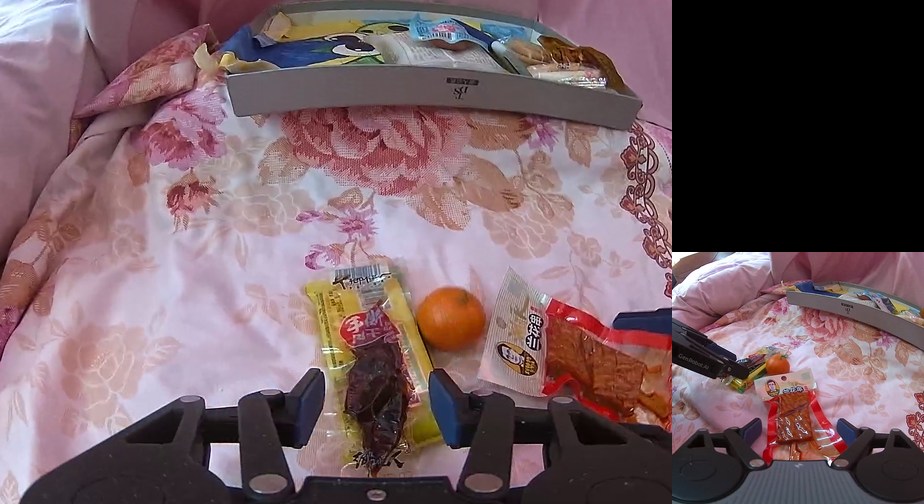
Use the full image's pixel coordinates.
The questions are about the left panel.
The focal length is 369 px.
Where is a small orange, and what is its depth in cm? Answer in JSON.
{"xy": [450, 317], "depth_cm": 18.3}
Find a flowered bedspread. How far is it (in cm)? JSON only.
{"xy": [176, 256], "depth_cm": 22.0}
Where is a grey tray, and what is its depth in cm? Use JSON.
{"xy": [436, 94], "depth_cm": 23.6}
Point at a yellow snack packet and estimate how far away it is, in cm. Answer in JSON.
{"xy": [373, 349], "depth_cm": 17.6}
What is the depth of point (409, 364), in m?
0.180
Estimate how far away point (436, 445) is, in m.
0.160
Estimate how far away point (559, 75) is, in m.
0.237
